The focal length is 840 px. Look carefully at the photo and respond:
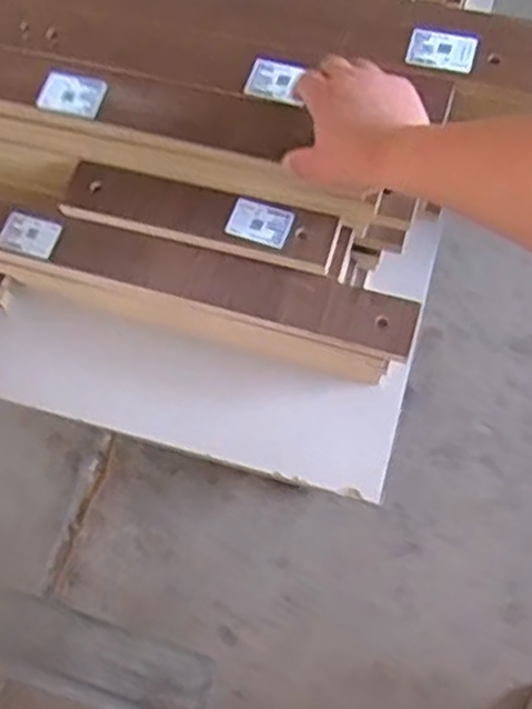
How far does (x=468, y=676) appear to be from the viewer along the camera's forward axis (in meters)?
1.352

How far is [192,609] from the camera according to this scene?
1407 mm

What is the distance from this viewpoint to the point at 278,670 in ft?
4.501

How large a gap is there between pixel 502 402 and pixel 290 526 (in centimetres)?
43.3

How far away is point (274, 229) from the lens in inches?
31.97

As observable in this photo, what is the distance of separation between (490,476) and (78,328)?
848 millimetres

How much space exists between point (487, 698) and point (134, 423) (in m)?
0.797

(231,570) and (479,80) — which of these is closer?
(479,80)

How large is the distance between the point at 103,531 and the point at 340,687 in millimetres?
453

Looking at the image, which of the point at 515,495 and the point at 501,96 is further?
the point at 515,495

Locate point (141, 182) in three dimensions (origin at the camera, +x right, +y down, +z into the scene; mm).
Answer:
(-125, -173, 829)

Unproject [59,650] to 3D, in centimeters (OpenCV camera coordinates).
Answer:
(-32.7, 46.4, 136.6)

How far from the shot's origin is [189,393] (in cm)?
88.8

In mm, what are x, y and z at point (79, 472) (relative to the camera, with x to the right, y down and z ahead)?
(-322, 202, 1465)

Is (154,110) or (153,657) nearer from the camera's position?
(154,110)

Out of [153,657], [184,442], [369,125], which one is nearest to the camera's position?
[369,125]

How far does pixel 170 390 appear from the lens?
0.890 metres

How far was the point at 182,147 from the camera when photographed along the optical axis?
76.2 cm

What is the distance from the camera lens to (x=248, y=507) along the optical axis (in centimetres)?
145.0

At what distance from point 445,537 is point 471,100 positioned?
87.4 centimetres

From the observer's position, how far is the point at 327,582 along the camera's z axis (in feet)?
4.624

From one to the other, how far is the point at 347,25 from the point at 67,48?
271 millimetres

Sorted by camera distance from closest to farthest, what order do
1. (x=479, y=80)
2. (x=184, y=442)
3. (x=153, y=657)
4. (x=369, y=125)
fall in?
(x=369, y=125), (x=479, y=80), (x=184, y=442), (x=153, y=657)
